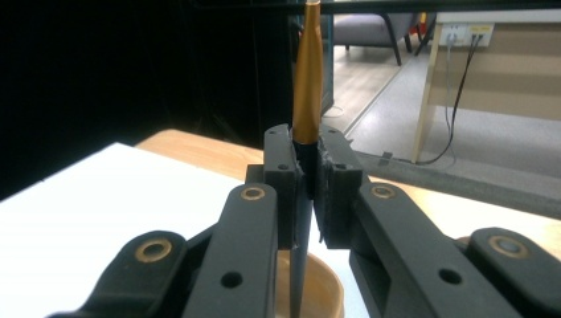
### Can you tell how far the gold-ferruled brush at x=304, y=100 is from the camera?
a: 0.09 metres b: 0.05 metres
a: 0.09 metres

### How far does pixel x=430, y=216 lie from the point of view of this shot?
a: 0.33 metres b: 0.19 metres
a: 0.33 metres

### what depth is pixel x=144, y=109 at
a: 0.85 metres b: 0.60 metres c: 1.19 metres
c: 1.19 metres

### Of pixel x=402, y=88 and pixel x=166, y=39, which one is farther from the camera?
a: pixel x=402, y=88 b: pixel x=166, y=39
a: pixel x=402, y=88

